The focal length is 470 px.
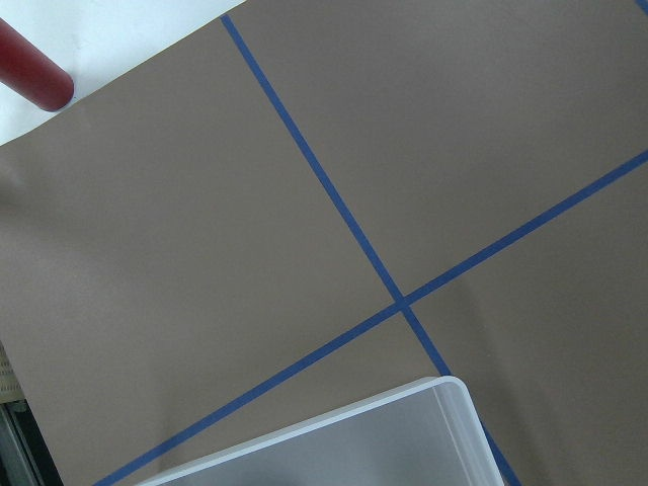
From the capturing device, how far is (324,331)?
0.491 meters

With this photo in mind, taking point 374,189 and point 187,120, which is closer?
point 374,189

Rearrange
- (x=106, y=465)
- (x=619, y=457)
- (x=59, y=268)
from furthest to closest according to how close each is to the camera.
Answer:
(x=59, y=268), (x=106, y=465), (x=619, y=457)

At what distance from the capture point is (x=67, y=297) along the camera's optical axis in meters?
0.529

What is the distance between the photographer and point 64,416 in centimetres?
50.6

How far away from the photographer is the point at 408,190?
1.663 feet

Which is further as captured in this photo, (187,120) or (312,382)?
(187,120)

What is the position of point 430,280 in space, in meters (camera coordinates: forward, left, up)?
(0.488, -0.110, -0.036)

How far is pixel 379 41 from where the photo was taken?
54.0 cm

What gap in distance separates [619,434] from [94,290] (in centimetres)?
55.8

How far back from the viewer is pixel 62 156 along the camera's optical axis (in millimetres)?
561

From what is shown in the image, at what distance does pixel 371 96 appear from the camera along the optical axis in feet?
1.739

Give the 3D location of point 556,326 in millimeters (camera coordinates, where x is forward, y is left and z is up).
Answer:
(467, -230, -80)

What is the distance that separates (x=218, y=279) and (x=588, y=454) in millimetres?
405

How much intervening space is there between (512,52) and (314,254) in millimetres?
314

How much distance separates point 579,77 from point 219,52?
407 millimetres

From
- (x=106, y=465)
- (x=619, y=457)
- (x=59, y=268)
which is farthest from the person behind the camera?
(x=59, y=268)

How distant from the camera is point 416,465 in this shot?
0.458 metres

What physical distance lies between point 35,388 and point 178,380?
16.3cm

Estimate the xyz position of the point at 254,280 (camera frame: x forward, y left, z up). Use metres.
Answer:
(0.508, 0.075, -0.038)

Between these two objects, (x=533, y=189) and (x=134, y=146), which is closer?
(x=533, y=189)

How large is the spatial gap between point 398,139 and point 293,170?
0.121 meters

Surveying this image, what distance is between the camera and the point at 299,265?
50.6 centimetres
